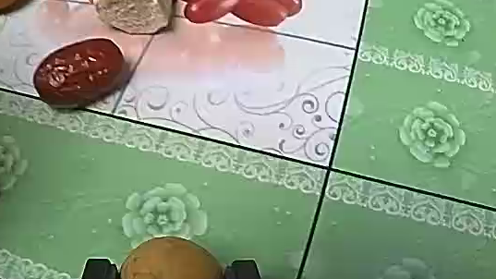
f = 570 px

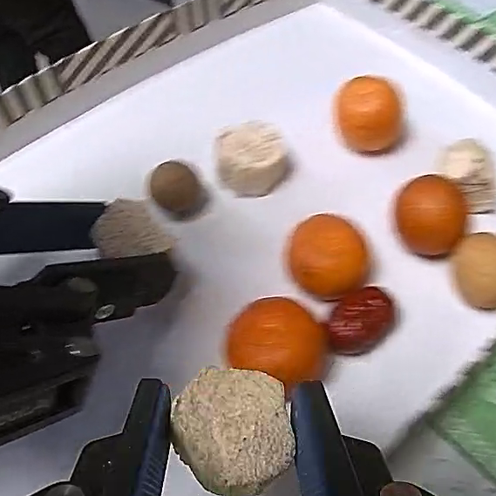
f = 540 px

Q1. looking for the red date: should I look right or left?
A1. Right

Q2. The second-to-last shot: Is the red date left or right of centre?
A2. Left

